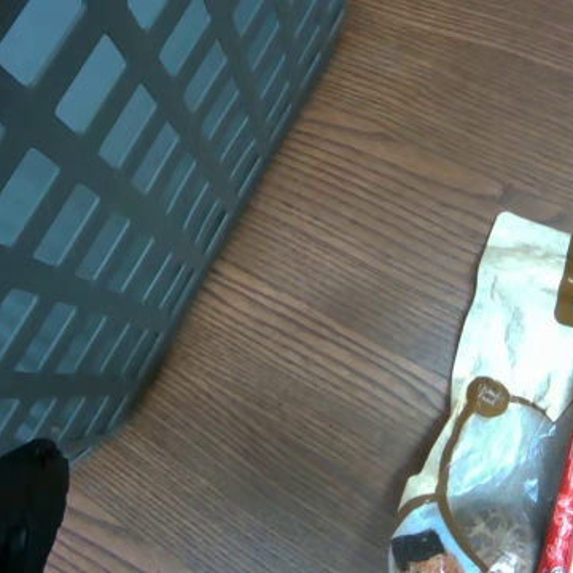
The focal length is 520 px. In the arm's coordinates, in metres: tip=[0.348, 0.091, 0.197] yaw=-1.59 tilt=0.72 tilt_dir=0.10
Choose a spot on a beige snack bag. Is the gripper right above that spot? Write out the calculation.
Beige snack bag: pixel (554, 277)
Going straight down, the gripper lands at: (362, 439)
Error right in the picture ~ 0.109 m
Error up in the picture ~ 0.090 m
Picture right, in the arm's axes = (cos(yaw), sin(yaw)) = (cos(-1.59), sin(-1.59)) = (-0.019, -1.000)
Picture up, in the arm's axes = (-sin(yaw), cos(yaw)) = (1.000, -0.019)
Move = error right * picture right + error up * picture up = 0.109 * (-0.019, -1.000) + 0.090 * (1.000, -0.019) = (0.088, -0.111) m
Goal = tip + move = (0.348, 0.091) + (0.088, -0.111) = (0.436, -0.020) m
Distance to move = sqrt(0.088**2 + (-0.111)**2) = 0.142 m
Lined up (within 0.02 m)? 0.142 >= 0.02, so no
